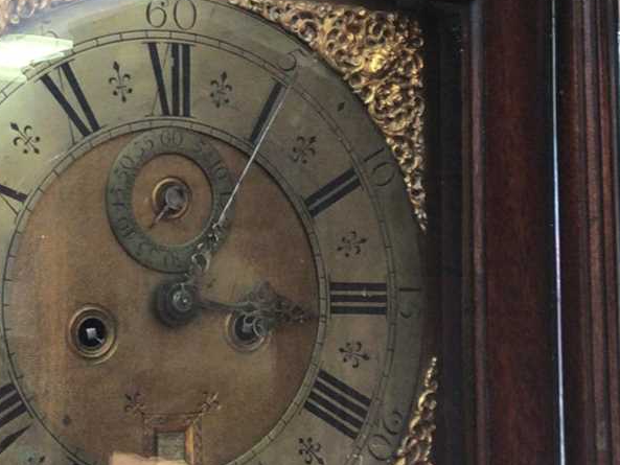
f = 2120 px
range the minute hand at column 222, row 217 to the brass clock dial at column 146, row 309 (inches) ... 2.3
